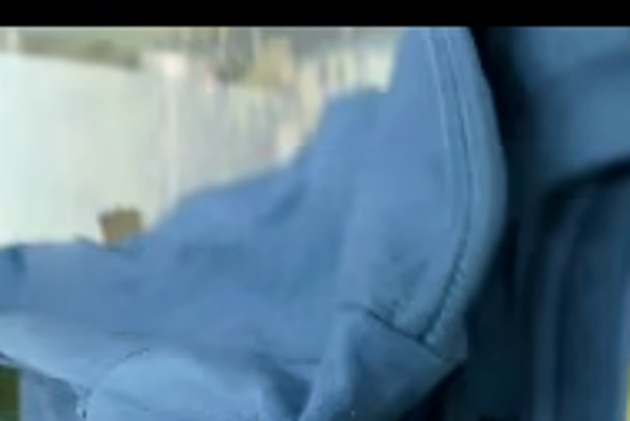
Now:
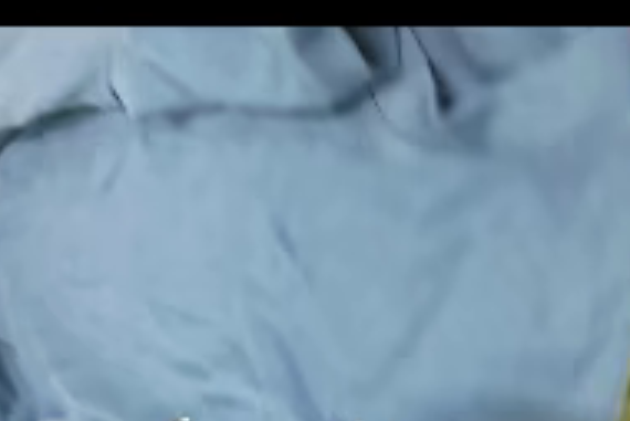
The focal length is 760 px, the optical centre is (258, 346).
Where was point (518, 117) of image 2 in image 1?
out of view
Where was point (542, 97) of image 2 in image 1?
out of view
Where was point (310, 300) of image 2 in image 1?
out of view
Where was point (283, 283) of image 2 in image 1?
out of view
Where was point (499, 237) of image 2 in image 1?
out of view
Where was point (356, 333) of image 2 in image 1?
out of view
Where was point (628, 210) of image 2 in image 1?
out of view
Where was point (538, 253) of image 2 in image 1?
out of view
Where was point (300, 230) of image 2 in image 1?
out of view
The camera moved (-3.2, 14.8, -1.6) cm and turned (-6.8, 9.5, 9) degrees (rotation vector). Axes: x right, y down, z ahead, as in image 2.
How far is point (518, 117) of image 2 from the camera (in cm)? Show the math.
Match in image 1: out of view, so can't triangulate
Depth ≈ 22.8 cm
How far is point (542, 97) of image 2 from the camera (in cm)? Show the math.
Match in image 1: out of view, so can't triangulate
Depth ≈ 22.1 cm
